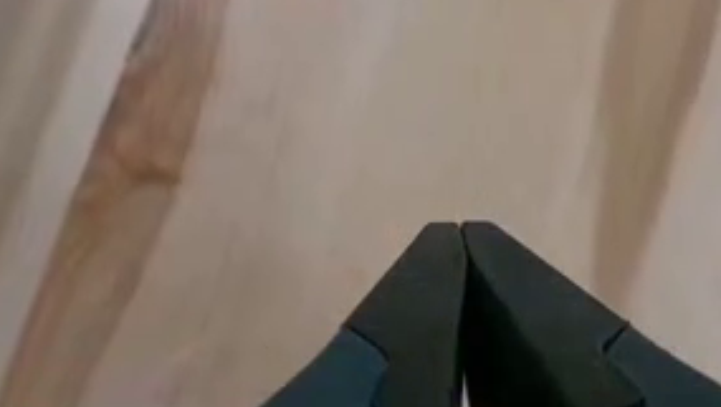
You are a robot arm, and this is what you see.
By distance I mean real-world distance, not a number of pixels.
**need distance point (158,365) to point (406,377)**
87 mm

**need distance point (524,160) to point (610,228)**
26 mm

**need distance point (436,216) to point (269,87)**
41 mm

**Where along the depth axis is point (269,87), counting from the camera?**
152 mm

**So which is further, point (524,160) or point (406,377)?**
Point (524,160)

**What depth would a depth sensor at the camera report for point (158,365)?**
143 mm

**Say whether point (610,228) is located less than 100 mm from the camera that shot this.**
No

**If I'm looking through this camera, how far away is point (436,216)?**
162 mm

